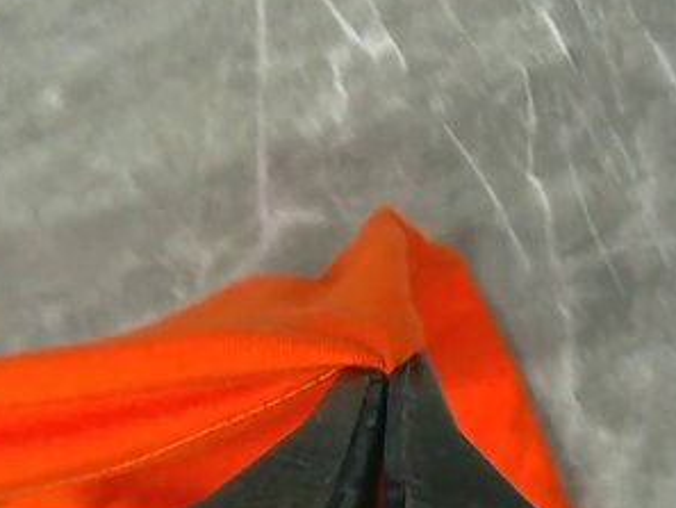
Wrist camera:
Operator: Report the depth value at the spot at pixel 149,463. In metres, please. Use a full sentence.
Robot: From the lens, the spot at pixel 149,463 is about 0.287 m away.
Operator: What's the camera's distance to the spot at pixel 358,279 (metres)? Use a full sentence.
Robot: In camera coordinates, the spot at pixel 358,279 has a depth of 0.301 m.
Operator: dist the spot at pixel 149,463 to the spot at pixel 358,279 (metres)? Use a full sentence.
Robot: The segment joining the spot at pixel 149,463 and the spot at pixel 358,279 has a length of 0.089 m.
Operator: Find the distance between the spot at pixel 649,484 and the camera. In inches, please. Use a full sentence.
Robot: The depth of the spot at pixel 649,484 is 11.1 in.
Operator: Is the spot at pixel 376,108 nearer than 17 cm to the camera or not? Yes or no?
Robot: no
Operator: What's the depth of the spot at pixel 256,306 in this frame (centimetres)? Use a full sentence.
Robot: Looking through the camera, the spot at pixel 256,306 is about 30.5 cm away.
